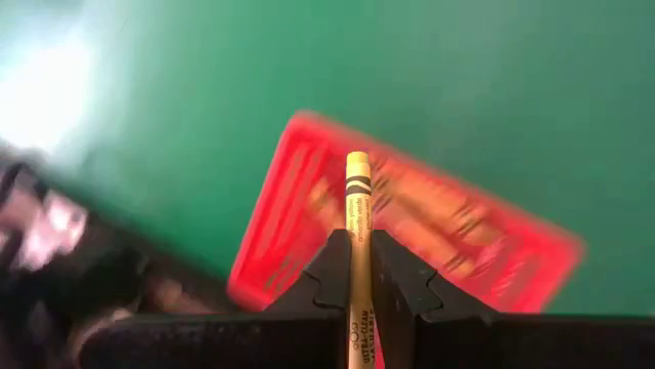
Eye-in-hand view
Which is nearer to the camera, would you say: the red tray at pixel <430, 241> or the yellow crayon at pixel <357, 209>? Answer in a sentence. Looking at the red tray at pixel <430, 241> and the yellow crayon at pixel <357, 209>, the camera sits closer to the yellow crayon.
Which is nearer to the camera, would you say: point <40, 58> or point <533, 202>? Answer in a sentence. Looking at point <40, 58> and point <533, 202>, the camera sits closer to point <533, 202>.
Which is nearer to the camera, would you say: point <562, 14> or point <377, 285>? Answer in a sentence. Looking at point <562, 14> and point <377, 285>, the camera sits closer to point <377, 285>.
